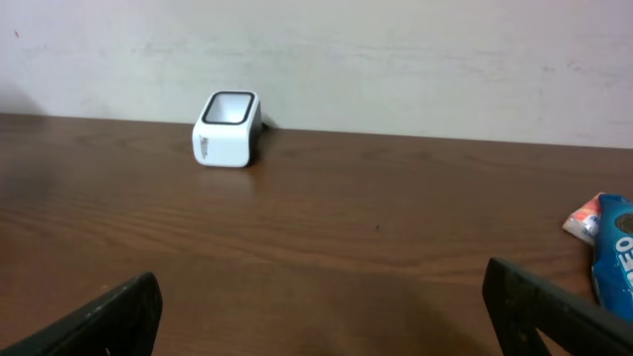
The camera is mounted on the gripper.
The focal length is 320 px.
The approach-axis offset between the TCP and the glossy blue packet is 6 inches.
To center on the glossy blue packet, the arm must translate right.
